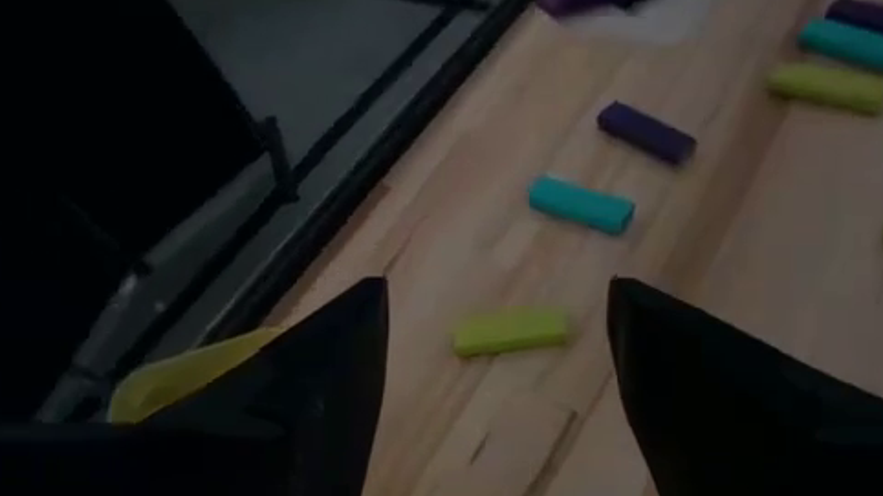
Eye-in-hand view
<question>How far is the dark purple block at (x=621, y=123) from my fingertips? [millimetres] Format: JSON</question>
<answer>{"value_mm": 389}</answer>
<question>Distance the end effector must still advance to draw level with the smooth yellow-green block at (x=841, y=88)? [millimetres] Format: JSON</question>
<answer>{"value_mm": 337}</answer>
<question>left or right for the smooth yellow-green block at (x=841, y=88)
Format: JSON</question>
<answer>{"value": "right"}</answer>
